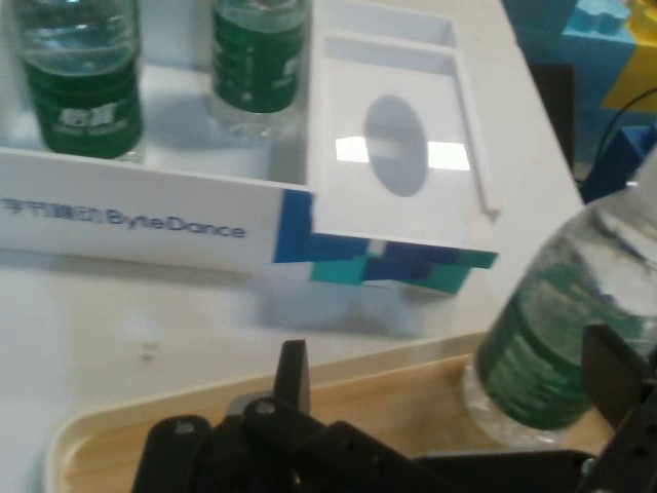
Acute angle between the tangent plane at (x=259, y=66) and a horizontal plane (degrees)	88
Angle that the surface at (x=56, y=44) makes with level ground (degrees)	81
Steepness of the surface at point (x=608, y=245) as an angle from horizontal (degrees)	58
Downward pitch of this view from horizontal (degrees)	50
